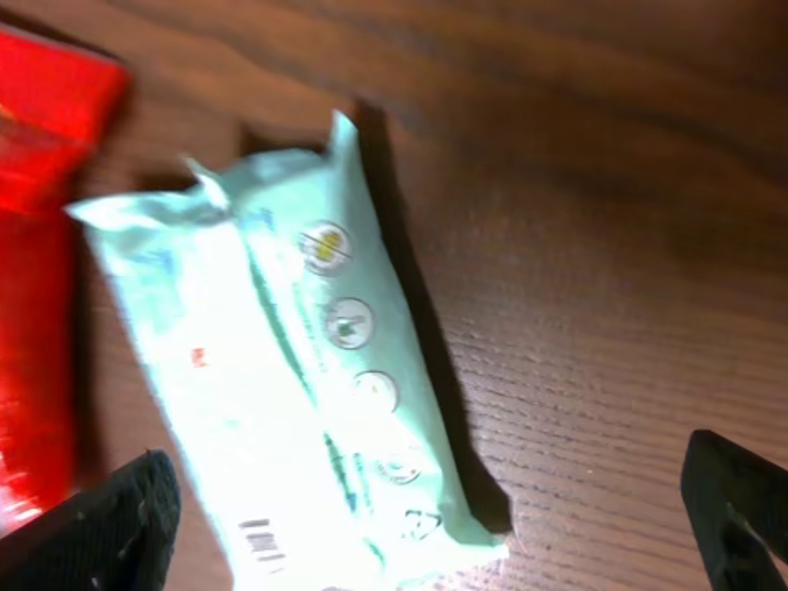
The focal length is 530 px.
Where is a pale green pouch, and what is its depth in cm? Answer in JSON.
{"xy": [245, 260], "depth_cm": 12.9}
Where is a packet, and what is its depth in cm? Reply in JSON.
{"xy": [0, 114], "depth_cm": 14.5}
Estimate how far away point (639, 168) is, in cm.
13.3
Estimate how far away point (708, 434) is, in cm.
9.0
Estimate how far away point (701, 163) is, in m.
0.13
